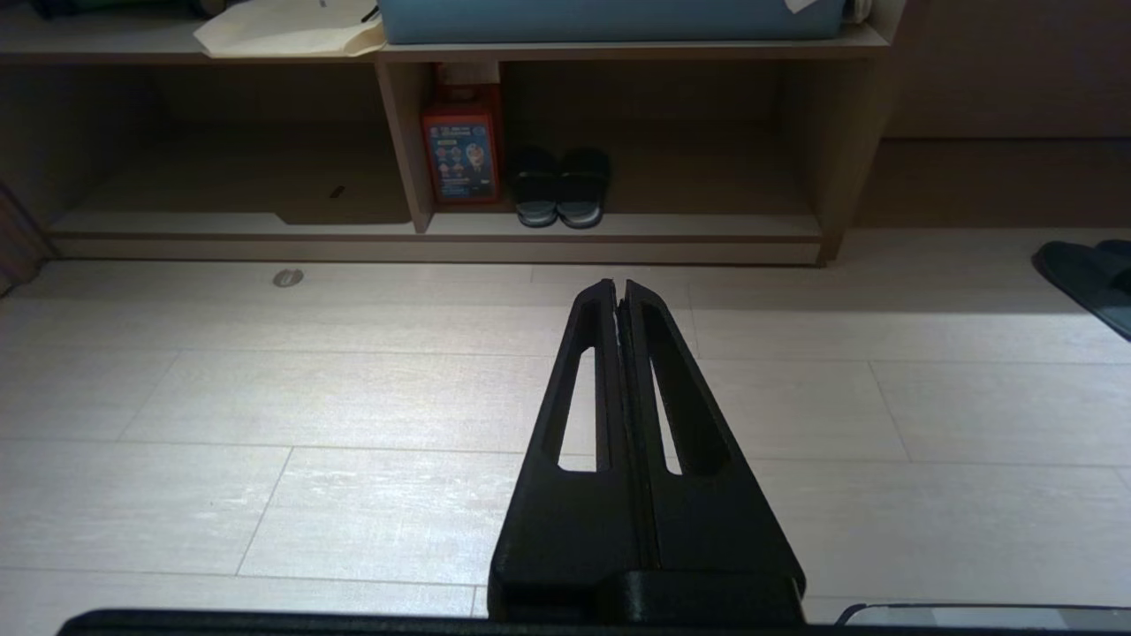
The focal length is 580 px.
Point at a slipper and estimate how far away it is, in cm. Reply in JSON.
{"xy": [587, 169], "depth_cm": 124.1}
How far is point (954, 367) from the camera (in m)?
0.968
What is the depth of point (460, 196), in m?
1.195
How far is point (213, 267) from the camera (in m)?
1.198
